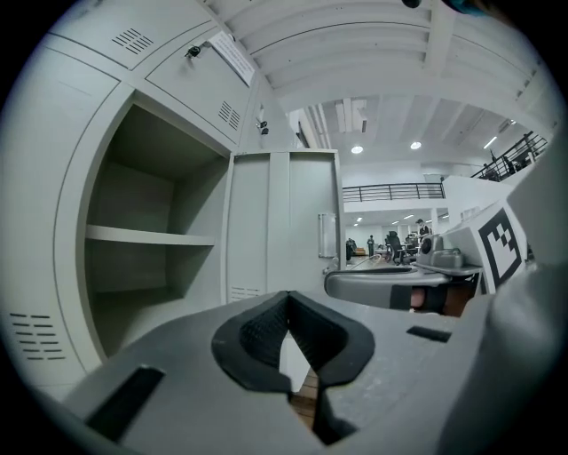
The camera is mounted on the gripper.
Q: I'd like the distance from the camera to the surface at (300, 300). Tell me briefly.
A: Along the camera's viewing axis, the surface at (300, 300) is 88 millimeters out.
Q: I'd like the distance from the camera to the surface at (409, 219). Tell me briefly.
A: Along the camera's viewing axis, the surface at (409, 219) is 4989 millimeters out.
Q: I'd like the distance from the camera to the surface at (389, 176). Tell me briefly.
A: Along the camera's viewing axis, the surface at (389, 176) is 5355 millimeters out.
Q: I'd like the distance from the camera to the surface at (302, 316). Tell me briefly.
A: Along the camera's viewing axis, the surface at (302, 316) is 83 millimeters out.
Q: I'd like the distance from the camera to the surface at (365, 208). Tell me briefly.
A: Along the camera's viewing axis, the surface at (365, 208) is 5902 millimeters out.
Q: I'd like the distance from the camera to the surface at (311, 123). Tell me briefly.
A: Along the camera's viewing axis, the surface at (311, 123) is 3857 millimeters out.
